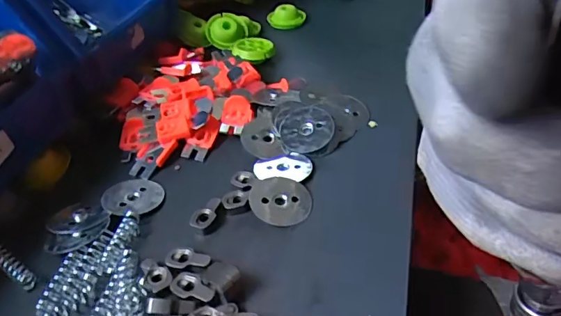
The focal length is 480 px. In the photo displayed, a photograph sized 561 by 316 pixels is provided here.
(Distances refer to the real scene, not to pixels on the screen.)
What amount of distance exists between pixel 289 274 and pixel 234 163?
0.396ft

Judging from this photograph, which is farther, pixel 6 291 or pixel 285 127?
pixel 285 127

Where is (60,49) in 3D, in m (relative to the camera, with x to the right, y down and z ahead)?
(-0.182, -0.089, 0.398)

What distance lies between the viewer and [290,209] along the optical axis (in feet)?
1.176

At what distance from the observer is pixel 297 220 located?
1.155 ft

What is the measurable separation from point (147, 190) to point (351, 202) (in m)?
0.161

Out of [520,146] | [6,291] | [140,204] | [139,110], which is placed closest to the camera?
[520,146]

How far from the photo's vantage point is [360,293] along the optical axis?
0.303m

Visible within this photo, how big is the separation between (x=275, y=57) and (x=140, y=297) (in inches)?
13.20

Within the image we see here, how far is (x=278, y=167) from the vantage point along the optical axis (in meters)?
0.394

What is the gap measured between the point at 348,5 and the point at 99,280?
1.722 ft

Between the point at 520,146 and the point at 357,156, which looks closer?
the point at 520,146

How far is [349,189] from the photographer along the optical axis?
1.245 feet

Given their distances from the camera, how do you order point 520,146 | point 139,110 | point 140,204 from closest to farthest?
point 520,146 < point 140,204 < point 139,110

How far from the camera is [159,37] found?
22.15 inches

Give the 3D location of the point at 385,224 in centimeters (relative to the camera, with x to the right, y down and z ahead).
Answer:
(7.7, 4.9, 35.4)

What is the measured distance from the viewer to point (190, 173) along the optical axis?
1.321 feet

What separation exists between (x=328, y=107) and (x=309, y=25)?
0.238 metres

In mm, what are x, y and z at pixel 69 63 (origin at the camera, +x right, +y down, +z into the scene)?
(-178, -80, 407)

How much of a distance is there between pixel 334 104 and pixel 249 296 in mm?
212

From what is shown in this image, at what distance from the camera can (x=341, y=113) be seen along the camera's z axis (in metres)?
0.442

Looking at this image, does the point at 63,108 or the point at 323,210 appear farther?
the point at 63,108

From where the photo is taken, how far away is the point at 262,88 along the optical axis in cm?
48.7
